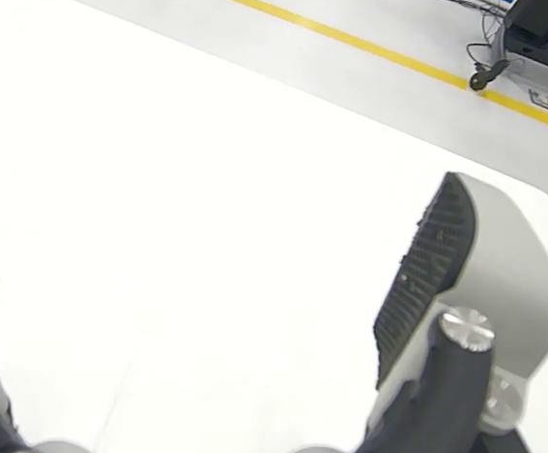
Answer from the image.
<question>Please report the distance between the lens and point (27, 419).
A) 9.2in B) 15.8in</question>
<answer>A</answer>
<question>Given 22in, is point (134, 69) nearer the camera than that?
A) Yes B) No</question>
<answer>A</answer>
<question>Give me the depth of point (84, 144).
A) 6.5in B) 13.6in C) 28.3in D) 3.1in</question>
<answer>B</answer>
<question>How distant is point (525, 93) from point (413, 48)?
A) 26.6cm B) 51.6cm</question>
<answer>B</answer>
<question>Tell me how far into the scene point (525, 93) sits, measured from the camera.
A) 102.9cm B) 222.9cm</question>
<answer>B</answer>
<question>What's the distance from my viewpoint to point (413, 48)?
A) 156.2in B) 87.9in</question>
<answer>B</answer>
